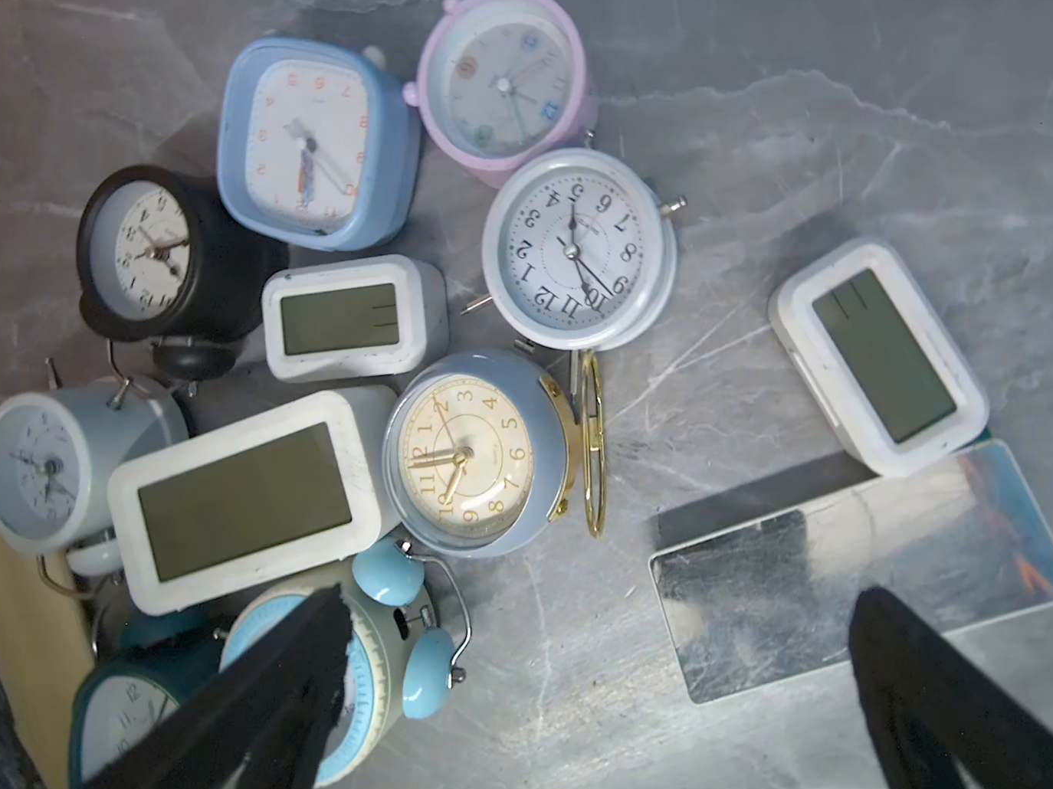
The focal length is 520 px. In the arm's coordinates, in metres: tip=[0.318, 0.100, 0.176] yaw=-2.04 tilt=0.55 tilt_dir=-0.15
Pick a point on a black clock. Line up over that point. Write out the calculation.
Black clock: pixel (172, 269)
Going straight down, the gripper lands at: (665, 454)
Gap right in the image ~ -0.251 m
Gap up in the image ~ 0.086 m
Image right, in the arm's axes = (cos(yaw), sin(yaw)) = (cos(-2.04), sin(-2.04)) = (-0.452, -0.892)
Image up, in the arm's axes = (-sin(yaw), cos(yaw)) = (0.892, -0.452)
Move = gap right * image right + gap up * image up = -0.251 * (-0.452, -0.892) + 0.086 * (0.892, -0.452) = (0.190, 0.185) m
New position = tip + move = (0.318, 0.100) + (0.190, 0.185) = (0.508, 0.285) m
Length of the move = sqrt(0.190**2 + 0.185**2) = 0.265 m
Lined up before moving (within 0.02 m)? 0.265 >= 0.02, so no
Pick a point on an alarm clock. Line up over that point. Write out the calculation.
Alarm clock: pixel (320, 132)
Going straight down, the gripper lands at: (665, 454)
Gap right in the image ~ -0.170 m
Gap up in the image ~ 0.150 m
Image right, in the arm's axes = (cos(yaw), sin(yaw)) = (cos(-2.04), sin(-2.04)) = (-0.452, -0.892)
Image up, in the arm's axes = (-sin(yaw), cos(yaw)) = (0.892, -0.452)
Move = gap right * image right + gap up * image up = -0.170 * (-0.452, -0.892) + 0.150 * (0.892, -0.452) = (0.211, 0.084) m
New position = tip + move = (0.318, 0.100) + (0.211, 0.084) = (0.529, 0.184) m
Length of the move = sqrt(0.211**2 + 0.084**2) = 0.227 m
Lined up before moving (within 0.02 m)? 0.227 >= 0.02, so no
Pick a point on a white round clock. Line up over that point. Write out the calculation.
White round clock: pixel (576, 234)
Going straight down, the gripper lands at: (665, 454)
Gap right in the image ~ -0.036 m
Gap up in the image ~ 0.096 m
Image right, in the arm's axes = (cos(yaw), sin(yaw)) = (cos(-2.04), sin(-2.04)) = (-0.452, -0.892)
Image up, in the arm's axes = (-sin(yaw), cos(yaw)) = (0.892, -0.452)
Move = gap right * image right + gap up * image up = -0.036 * (-0.452, -0.892) + 0.096 * (0.892, -0.452) = (0.102, -0.011) m
New position = tip + move = (0.318, 0.100) + (0.102, -0.011) = (0.420, 0.089) m
Length of the move = sqrt(0.102**2 + (-0.011)**2) = 0.103 m
Lined up before moving (within 0.02 m)? 0.103 >= 0.02, so no
